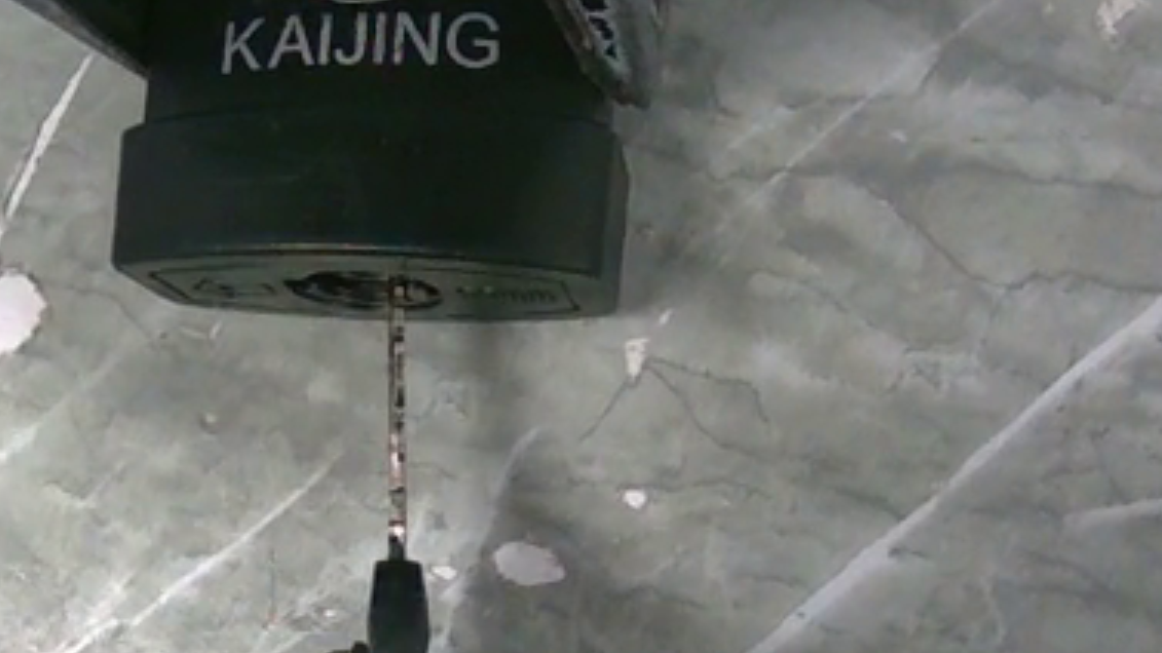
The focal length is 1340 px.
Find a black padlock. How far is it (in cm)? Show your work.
Position in the image: (371, 143)
Opposite edges: (150, 68), (596, 88)
Size in the image = √((596 − 150)² + (88 − 68)²) = 446 px
Actual size ≈ 5.0 cm
Depth = focal length × actual size ÷ size in the image = 1340 × 5.0 ÷ 446 = 15.0 cm
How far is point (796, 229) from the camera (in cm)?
16.1
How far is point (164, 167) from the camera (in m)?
0.147
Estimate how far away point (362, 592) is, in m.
0.169
